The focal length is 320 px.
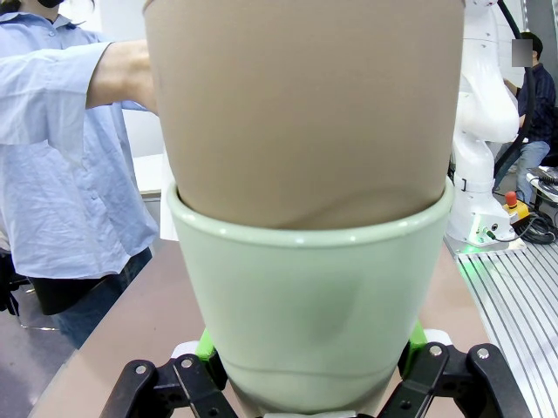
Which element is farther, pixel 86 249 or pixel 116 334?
pixel 86 249

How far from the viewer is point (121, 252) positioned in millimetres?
575

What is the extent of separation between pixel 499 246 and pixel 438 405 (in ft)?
2.08

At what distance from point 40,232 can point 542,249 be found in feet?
3.91

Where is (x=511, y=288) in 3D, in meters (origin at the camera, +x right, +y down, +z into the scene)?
(0.541, 0.174, 0.584)

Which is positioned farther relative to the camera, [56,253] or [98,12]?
[98,12]

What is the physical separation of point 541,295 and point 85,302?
99.8 cm

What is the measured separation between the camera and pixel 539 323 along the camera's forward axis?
470 mm

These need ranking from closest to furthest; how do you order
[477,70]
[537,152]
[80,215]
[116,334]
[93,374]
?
[93,374], [116,334], [80,215], [477,70], [537,152]

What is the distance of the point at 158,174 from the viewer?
131.5 centimetres

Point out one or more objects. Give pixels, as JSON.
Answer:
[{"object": "mint cup", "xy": [310, 286]}]

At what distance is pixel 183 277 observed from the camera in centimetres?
57.2

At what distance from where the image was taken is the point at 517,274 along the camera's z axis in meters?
0.62

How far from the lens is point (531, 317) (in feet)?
1.62

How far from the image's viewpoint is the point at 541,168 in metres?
0.91

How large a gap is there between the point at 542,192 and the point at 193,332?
3.555 feet

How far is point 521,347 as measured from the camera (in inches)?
17.24

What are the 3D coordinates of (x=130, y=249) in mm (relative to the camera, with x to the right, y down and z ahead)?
(-310, 73, 603)
